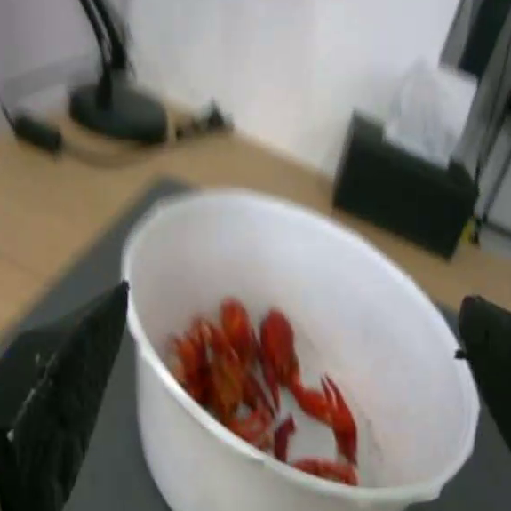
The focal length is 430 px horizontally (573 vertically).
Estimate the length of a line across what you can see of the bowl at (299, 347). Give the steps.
Real span ~ 21.6 cm
Opposite edges: (147, 467), (400, 269)
Apparent span = sqrt((400 - 147)**2 + (467 - 269)**2) = 321 px
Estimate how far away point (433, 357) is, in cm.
30.0
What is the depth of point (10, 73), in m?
0.798
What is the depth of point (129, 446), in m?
0.287
